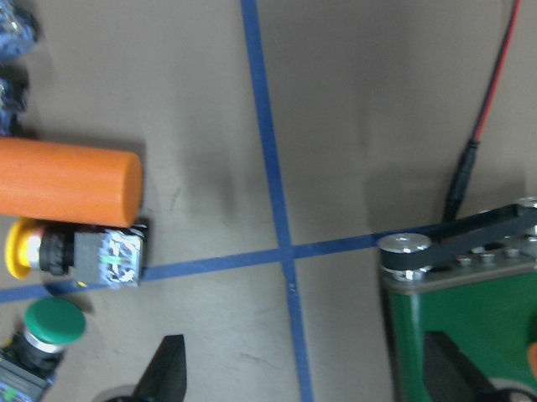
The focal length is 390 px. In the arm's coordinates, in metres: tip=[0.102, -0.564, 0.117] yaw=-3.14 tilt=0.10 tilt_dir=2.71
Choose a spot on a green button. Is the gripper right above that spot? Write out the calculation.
Green button: at (53, 318)
Going straight down, the gripper lands at: (273, 256)
Error right in the picture ~ -0.146 m
Error up in the picture ~ -0.028 m
Picture right, in the arm's axes = (cos(yaw), sin(yaw)) = (cos(-3.14), sin(-3.14)) = (-1.000, -0.002)
Picture up, in the arm's axes = (-sin(yaw), cos(yaw)) = (0.002, -1.000)
Move = error right * picture right + error up * picture up = -0.146 * (-1.000, -0.002) + (-0.028) * (0.002, -1.000) = (0.146, 0.028) m
Goal = tip + move = (0.102, -0.564) + (0.146, 0.028) = (0.248, -0.536) m
Distance to move = sqrt(0.146**2 + 0.028**2) = 0.149 m
Lined up (within 0.02 m)? 0.149 >= 0.02, so no
